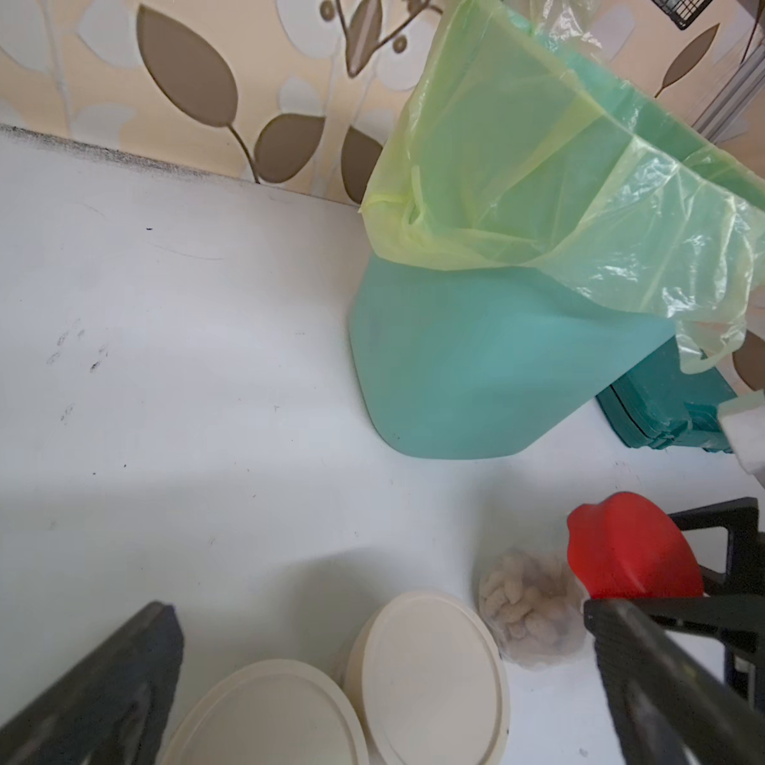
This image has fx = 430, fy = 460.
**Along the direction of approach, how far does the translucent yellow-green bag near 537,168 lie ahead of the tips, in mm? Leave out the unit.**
154

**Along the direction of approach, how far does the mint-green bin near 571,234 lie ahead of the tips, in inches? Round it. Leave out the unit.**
5

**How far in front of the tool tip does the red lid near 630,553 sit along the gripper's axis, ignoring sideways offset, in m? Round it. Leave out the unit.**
0.11

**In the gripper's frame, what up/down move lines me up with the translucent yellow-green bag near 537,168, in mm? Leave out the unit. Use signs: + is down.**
-81

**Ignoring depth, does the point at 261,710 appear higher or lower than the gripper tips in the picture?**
lower

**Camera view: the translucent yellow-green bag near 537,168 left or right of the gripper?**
right

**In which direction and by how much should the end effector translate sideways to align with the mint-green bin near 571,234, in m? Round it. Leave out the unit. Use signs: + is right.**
+0.08

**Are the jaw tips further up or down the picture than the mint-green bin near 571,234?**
down

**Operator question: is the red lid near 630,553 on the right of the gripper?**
yes

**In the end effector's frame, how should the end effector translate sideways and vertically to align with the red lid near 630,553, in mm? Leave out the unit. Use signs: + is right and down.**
[+135, +100]

